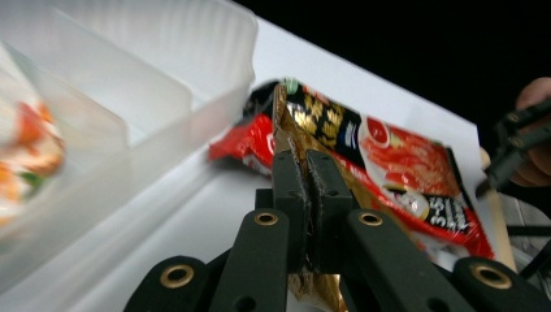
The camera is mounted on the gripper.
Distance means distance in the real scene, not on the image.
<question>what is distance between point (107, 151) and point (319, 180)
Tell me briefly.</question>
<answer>approx 0.131 m</answer>
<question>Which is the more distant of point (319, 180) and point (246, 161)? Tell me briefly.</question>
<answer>Point (246, 161) is further.</answer>
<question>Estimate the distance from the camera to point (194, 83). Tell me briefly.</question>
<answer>The camera is 0.286 m from point (194, 83).</answer>
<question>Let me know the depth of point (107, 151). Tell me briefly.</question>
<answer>About 0.160 m.</answer>
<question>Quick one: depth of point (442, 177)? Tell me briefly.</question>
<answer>Maybe 0.248 m.</answer>
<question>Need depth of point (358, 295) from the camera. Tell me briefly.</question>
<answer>About 0.070 m from the camera.</answer>
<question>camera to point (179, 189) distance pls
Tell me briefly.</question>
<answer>0.201 m, roughly.</answer>
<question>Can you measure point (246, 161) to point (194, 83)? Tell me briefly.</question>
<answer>Close to 0.122 m.</answer>
